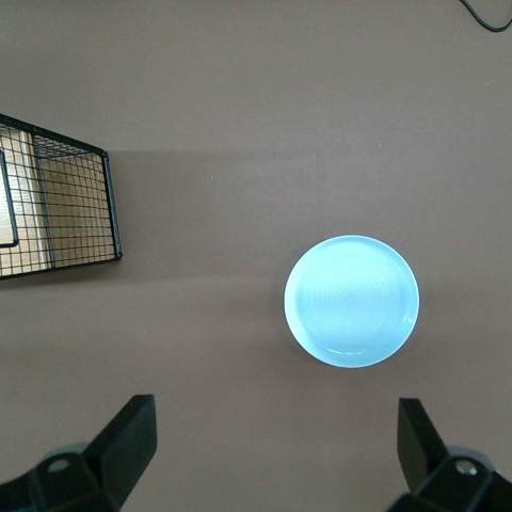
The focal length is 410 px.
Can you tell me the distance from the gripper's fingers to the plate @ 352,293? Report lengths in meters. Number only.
0.425
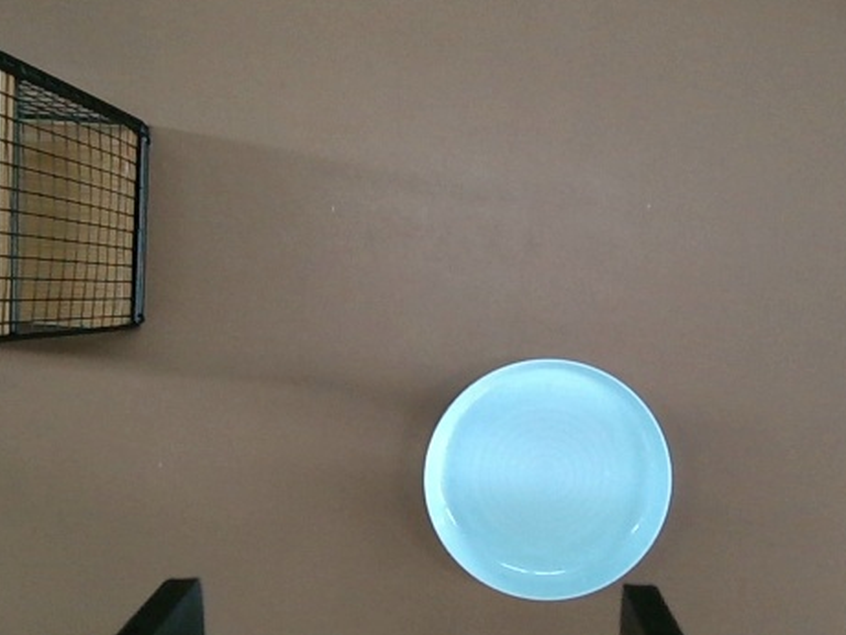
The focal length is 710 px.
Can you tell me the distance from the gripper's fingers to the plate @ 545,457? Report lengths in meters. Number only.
0.390
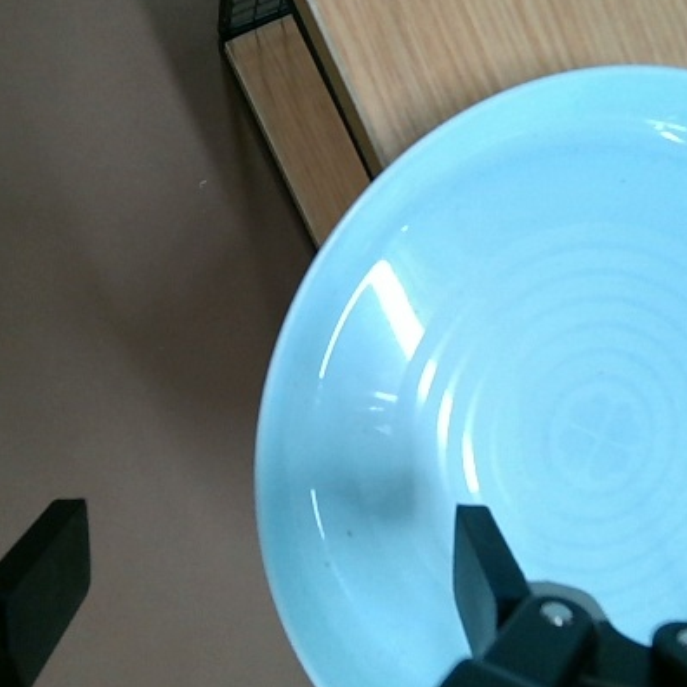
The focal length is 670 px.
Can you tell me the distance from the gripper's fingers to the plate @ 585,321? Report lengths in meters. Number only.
0.090
